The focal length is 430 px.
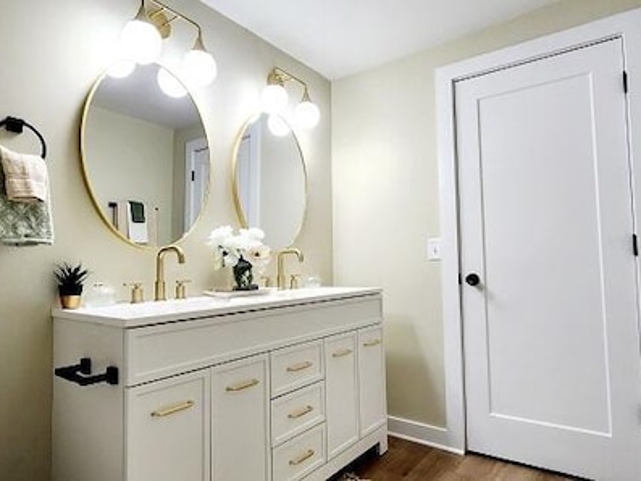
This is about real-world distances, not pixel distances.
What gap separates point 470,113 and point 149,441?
7.31ft

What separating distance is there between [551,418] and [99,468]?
6.69 feet

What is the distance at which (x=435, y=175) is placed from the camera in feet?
8.33

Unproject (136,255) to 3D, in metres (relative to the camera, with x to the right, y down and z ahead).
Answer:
(-0.78, 0.06, 1.75)

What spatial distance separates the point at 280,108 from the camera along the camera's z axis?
2.50 metres

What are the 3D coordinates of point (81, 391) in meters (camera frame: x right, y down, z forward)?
(-0.79, 0.49, 1.36)

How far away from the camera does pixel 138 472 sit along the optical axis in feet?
4.01

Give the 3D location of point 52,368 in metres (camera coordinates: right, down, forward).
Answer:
(-0.95, 0.45, 1.46)

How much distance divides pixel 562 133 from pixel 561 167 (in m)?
0.17

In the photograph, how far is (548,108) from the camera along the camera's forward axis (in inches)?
87.2

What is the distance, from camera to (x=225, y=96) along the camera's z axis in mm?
2198

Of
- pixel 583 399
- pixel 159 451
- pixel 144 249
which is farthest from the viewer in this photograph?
pixel 583 399

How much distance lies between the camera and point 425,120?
259 centimetres

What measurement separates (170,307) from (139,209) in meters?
0.51

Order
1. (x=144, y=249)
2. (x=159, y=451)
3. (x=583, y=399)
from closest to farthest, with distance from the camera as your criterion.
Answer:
(x=159, y=451)
(x=144, y=249)
(x=583, y=399)

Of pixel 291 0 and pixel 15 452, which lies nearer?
pixel 15 452

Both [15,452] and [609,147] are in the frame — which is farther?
[609,147]

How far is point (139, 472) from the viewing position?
1.23 meters

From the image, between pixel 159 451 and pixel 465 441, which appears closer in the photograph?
pixel 159 451

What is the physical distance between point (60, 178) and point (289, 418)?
50.5 inches

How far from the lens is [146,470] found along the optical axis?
4.07 feet

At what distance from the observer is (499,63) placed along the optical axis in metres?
2.35

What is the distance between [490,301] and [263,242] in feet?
4.19
